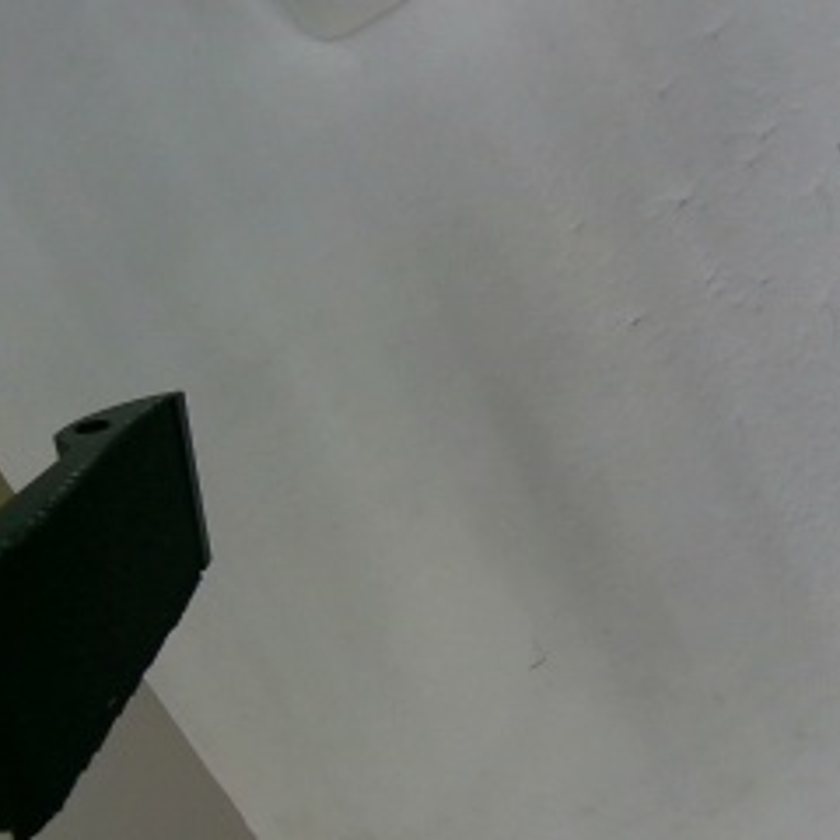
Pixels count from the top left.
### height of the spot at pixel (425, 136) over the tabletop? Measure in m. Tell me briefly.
It's 0.000 m up.

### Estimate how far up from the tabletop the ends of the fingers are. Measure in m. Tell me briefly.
The drop is 0.091 m.

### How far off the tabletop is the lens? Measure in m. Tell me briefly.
It's 0.201 m up.

